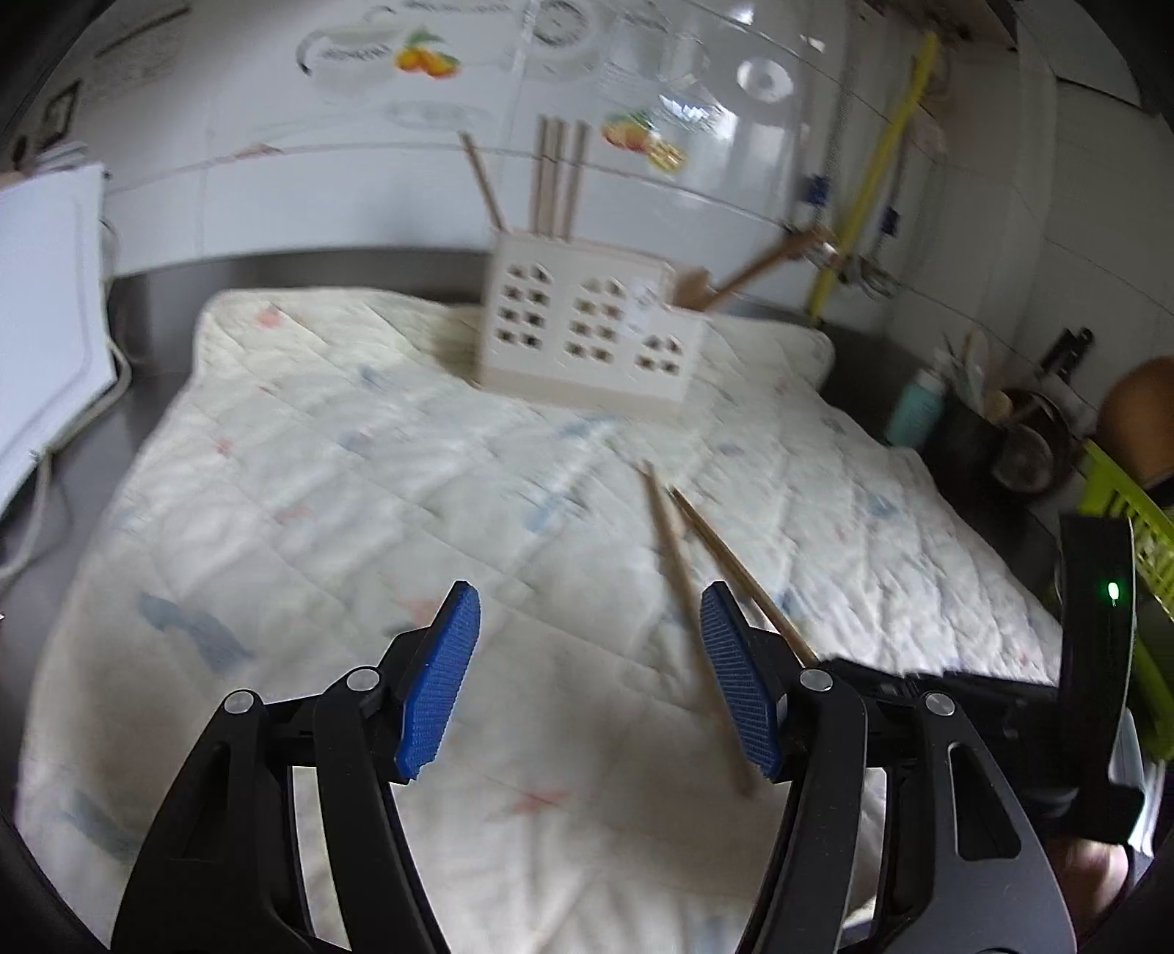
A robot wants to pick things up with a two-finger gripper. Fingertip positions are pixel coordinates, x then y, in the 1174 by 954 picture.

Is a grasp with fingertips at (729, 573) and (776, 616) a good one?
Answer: No

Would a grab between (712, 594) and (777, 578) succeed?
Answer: Yes

